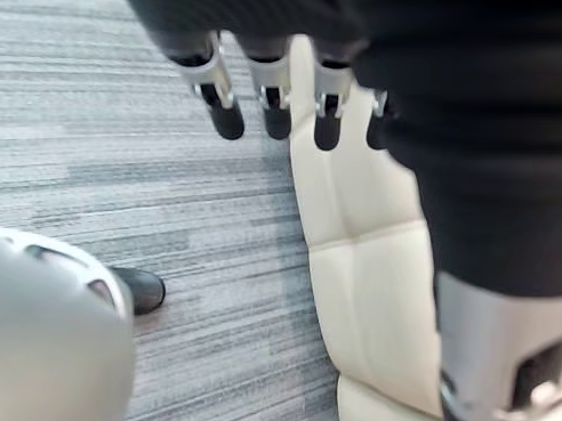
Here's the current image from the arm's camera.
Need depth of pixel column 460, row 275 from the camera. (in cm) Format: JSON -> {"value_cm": 6.8}
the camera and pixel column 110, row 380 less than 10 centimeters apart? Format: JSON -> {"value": false}
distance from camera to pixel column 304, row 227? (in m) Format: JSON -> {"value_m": 0.560}
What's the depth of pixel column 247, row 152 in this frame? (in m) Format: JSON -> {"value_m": 0.649}
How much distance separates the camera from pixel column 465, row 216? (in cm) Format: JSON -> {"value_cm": 6.0}
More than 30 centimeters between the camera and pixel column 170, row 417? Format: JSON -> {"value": true}
